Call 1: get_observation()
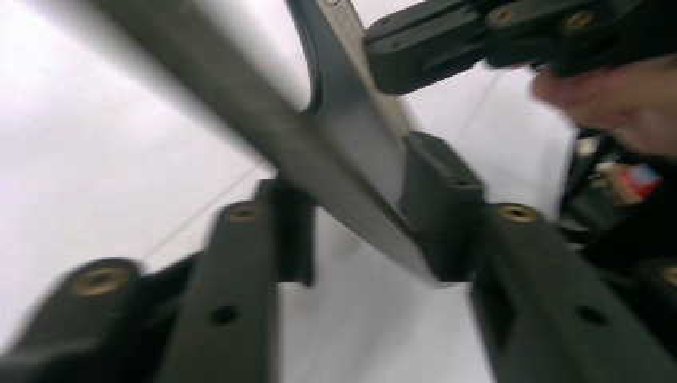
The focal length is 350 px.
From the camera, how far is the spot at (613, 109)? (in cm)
Around 13.2 cm.
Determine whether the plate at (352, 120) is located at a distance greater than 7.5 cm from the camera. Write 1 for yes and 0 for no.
1
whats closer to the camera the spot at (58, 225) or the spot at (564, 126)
The spot at (58, 225).
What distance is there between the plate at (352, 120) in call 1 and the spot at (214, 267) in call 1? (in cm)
Around 8.6 cm.
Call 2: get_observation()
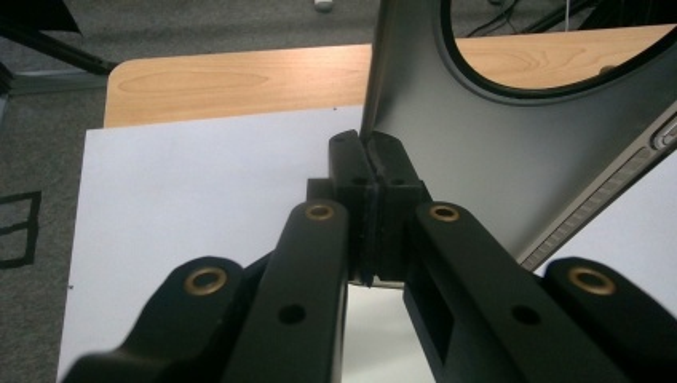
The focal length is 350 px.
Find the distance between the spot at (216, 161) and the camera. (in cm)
Around 27.4 cm.
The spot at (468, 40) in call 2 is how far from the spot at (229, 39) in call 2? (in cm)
Around 108.7 cm.
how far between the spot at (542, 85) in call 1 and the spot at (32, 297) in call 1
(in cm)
Around 21.8 cm.
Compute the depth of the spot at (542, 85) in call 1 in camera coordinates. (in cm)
Around 13.5 cm.
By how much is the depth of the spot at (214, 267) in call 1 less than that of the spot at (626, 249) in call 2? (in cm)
21.6 cm.
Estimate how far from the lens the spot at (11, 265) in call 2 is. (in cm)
Around 85.6 cm.
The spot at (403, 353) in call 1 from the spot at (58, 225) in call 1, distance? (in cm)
Around 17.8 cm.
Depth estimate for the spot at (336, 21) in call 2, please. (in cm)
Around 137.0 cm.
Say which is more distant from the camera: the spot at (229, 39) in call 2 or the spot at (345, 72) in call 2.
The spot at (229, 39) in call 2.
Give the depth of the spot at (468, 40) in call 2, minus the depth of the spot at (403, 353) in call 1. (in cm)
21.7 cm.
